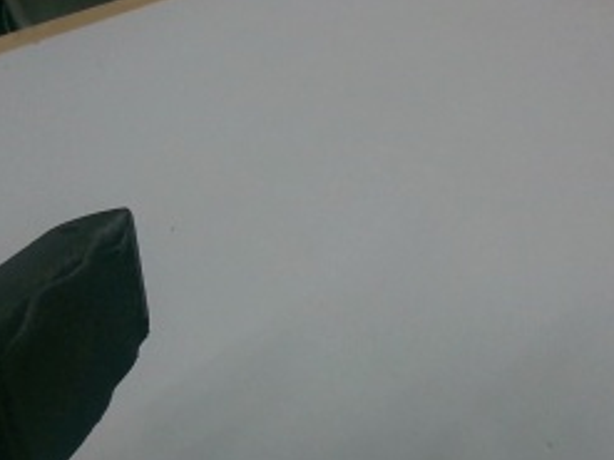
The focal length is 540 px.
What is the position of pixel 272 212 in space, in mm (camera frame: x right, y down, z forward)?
(-13, -7, 217)

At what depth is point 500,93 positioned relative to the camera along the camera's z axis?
10.59 inches

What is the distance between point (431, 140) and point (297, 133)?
0.209 ft

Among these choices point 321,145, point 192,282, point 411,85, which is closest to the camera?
point 192,282

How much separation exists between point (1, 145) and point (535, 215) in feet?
0.842

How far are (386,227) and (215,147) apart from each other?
0.327ft

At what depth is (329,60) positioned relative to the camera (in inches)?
12.56

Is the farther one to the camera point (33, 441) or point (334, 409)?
point (334, 409)

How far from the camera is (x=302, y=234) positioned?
205mm

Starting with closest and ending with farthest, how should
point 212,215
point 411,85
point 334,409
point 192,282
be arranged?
point 334,409
point 192,282
point 212,215
point 411,85

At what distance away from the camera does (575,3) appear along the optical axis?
0.347m

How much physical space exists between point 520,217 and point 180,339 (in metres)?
0.129

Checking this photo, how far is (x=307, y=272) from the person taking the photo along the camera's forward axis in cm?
18.9

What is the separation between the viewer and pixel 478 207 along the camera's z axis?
0.672ft

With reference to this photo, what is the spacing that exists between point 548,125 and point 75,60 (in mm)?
289

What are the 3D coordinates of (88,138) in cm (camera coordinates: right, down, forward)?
(-10.8, -4.5, 28.1)

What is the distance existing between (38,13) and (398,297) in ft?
5.652

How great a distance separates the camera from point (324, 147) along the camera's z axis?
0.816 feet

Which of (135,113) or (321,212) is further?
(135,113)

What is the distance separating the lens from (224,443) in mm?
145

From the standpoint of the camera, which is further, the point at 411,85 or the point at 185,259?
the point at 411,85

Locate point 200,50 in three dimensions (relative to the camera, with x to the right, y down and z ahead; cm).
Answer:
(-6.6, -11.2, 35.2)

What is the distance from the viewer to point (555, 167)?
0.715 ft
